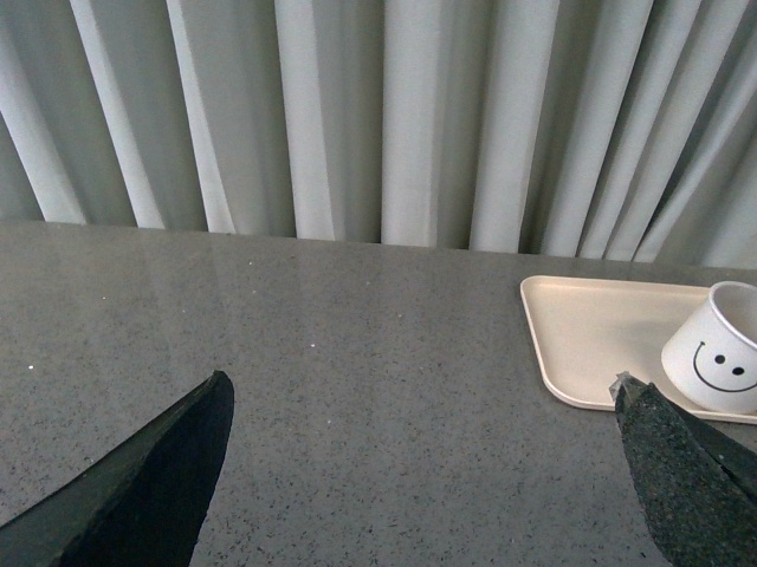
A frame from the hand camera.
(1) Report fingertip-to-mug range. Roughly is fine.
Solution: ~406mm
